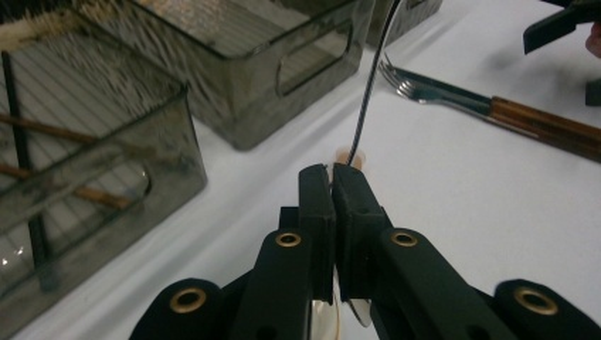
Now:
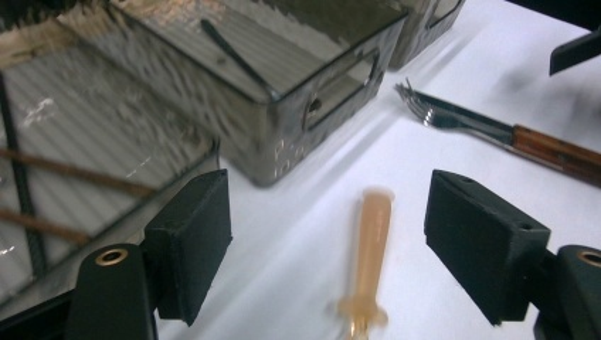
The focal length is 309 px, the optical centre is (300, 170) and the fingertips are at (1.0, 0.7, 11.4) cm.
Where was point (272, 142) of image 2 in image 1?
[245, 101]
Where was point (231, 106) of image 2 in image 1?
[206, 67]
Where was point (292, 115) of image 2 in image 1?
[263, 76]
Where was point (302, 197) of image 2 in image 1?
[280, 159]
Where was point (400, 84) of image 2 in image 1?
[380, 60]
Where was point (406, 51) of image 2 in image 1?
[387, 30]
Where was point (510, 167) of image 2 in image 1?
[487, 136]
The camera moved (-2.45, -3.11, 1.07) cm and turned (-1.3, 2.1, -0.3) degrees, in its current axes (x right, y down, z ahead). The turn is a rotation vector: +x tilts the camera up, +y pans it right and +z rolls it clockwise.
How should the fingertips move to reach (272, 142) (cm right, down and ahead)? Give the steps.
Same point in image 1: (245, 101)
Lens distortion: small
Corrected for the turn = (245, 101) rotated by (1.3, -2.1, 0.3) degrees = (233, 93)
Disparity in y = 93 - 142 = -49 px
Pixels from centre = 93 - 170 = -77 px
Depth = (focal length * move down - pixels from centre * move ahead) / disparity = (309 * (-3.11) - (-77) * 1.07) / (-49) = (-960.99 - (-82.39)) / (-49) = -878.6 / (-49) = 17.9 cm
Right of the camera = (x - centre x) * depth / focal length = (272 - 300) * 17.9 / 309 = -1.6 cm
Down from the camera = (y - centre y) * depth / focal length = (142 - 170) * 17.9 / 309 = -1.6 cm
Offset = (right, down, depth) - fingertips = (-1.6, -1.6, 17.9) - (1.0, 0.7, 11.4) = (-2.6, -2.3, 6.5) cm
Would the fingertips close on that exact spot? no
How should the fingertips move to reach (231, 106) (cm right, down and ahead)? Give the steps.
Same point in image 1: (206, 67)
Lens distortion: small
Corrected for the turn = (206, 67) rotated by (1.3, -2.1, 0.3) degrees = (193, 57)
Disparity in y = 57 - 106 = -49 px
Pixels from centre = 57 - 170 = -113 px
Depth = (focal length * move down - pixels from centre * move ahead) / disparity = (309 * (-3.11) - (-113) * 1.07) / (-49) = (-960.99 - (-120.91)) / (-49) = -840.08 / (-49) = 17.1 cm
Right of the camera = (x - centre x) * depth / focal length = (231 - 300) * 17.1 / 309 = -3.8 cm
Down from the camera = (y - centre y) * depth / focal length = (106 - 170) * 17.1 / 309 = -3.5 cm
Offset = (right, down, depth) - fingertips = (-3.8, -3.5, 17.1) - (1.0, 0.7, 11.4) = (-4.8, -4.2, 5.7) cm
Would the fingertips close on that exact spot? no
